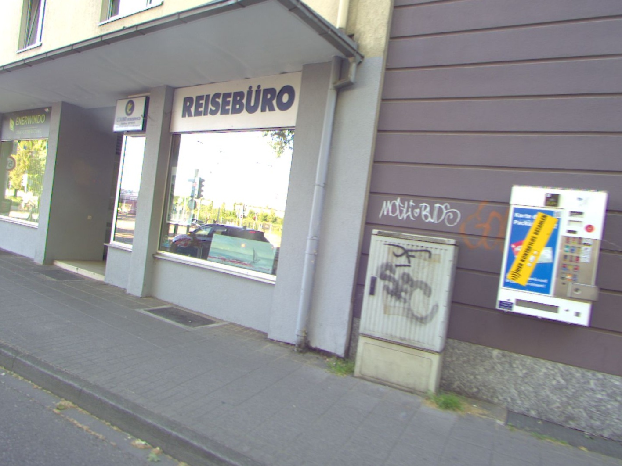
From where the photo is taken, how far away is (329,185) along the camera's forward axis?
4.73 meters

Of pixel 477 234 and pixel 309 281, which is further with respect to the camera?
pixel 309 281

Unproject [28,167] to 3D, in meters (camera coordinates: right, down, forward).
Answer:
(-7.22, -1.60, 10.86)

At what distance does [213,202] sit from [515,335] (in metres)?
6.73

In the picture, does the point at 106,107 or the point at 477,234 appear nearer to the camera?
the point at 477,234

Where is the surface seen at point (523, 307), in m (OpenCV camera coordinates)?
(1.75, 0.59, 3.62)

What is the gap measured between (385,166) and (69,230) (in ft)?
23.7

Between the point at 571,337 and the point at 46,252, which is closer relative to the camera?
the point at 571,337

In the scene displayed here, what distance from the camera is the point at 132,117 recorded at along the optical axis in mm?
7003

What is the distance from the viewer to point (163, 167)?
6625 millimetres

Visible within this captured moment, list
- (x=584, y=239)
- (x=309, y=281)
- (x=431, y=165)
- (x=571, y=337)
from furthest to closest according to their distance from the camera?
(x=309, y=281)
(x=431, y=165)
(x=571, y=337)
(x=584, y=239)

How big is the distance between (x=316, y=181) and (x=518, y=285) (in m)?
2.26

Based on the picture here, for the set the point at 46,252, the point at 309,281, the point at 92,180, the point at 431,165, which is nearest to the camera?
the point at 431,165

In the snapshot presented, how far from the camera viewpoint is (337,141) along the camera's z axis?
15.5 ft

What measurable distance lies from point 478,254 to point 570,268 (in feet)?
2.47

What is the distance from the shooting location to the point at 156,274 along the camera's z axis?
260 inches

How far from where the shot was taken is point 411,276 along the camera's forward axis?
398cm

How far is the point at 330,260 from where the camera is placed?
4661mm

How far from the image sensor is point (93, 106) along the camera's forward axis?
8.44m

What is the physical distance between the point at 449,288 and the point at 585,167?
1482 mm

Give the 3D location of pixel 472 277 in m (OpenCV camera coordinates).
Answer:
(1.49, 0.40, 4.06)

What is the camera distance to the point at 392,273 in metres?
4.07

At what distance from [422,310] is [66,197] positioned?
306 inches
